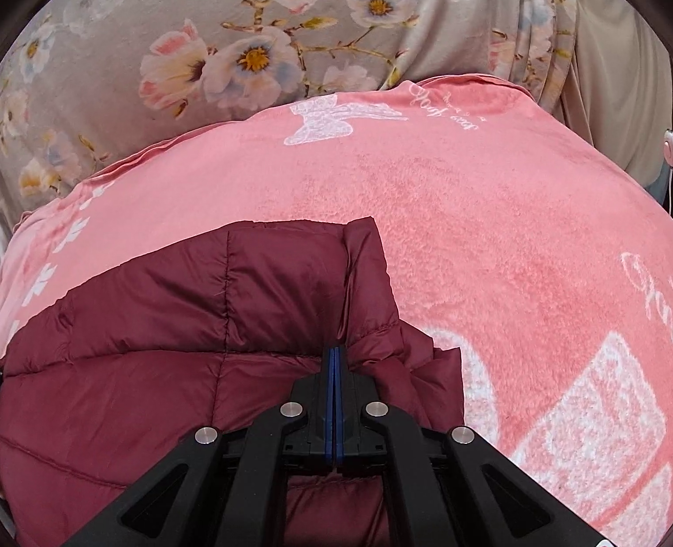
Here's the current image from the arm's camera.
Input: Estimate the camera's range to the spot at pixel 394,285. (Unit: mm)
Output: 157 mm.
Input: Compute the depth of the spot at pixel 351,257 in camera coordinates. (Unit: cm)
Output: 13.5 cm.
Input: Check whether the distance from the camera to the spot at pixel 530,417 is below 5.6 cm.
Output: No.
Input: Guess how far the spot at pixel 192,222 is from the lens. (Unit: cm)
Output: 26.5 cm.
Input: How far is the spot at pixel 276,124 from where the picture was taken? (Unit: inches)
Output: 18.5 in.
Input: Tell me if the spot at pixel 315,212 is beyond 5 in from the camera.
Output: Yes.
